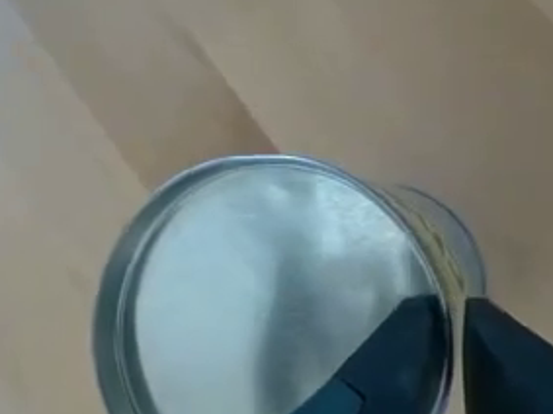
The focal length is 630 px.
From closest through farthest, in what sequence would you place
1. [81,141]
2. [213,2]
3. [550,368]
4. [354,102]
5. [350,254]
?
[550,368], [350,254], [354,102], [213,2], [81,141]

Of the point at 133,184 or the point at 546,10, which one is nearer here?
the point at 546,10

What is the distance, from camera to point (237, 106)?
8.81 inches

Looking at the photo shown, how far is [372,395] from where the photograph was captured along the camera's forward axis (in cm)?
6.8

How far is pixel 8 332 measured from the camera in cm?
26.0

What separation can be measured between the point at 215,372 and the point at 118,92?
0.476 feet

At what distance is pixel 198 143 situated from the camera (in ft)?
0.754

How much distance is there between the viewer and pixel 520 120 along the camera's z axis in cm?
18.7

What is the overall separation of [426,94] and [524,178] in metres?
0.041

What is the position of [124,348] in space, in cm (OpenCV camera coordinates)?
(-3.0, 2.8, 13.3)

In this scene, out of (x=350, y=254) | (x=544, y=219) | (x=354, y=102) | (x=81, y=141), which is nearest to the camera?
(x=350, y=254)

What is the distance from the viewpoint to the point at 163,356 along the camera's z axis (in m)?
0.130

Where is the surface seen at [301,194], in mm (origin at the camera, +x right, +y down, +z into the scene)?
(5, -2, 119)

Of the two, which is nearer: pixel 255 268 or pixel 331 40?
pixel 255 268

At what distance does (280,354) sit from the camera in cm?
12.1

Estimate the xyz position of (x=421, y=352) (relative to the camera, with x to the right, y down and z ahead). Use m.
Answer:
(0.019, 0.019, 0.080)

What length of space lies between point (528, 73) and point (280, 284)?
11.5cm

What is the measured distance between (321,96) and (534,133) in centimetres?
7.1

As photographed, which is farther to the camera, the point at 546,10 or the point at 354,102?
the point at 354,102

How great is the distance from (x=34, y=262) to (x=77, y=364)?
4.2 centimetres

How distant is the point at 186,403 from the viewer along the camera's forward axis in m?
0.128

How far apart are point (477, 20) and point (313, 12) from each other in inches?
2.16

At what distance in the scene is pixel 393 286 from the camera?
0.112 m
